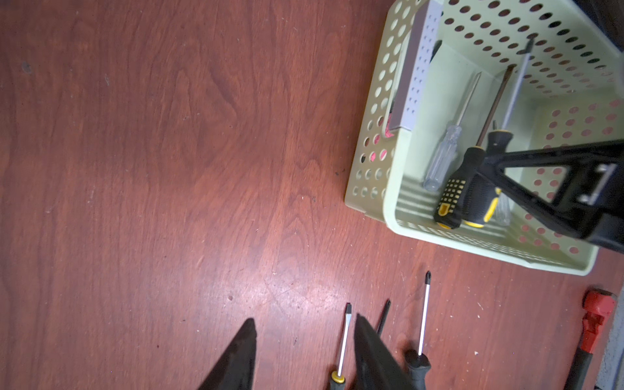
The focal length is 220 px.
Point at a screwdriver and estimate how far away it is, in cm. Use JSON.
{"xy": [447, 148], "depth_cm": 25.8}
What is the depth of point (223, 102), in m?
0.185
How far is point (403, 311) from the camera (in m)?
0.272
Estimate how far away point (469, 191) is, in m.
0.246
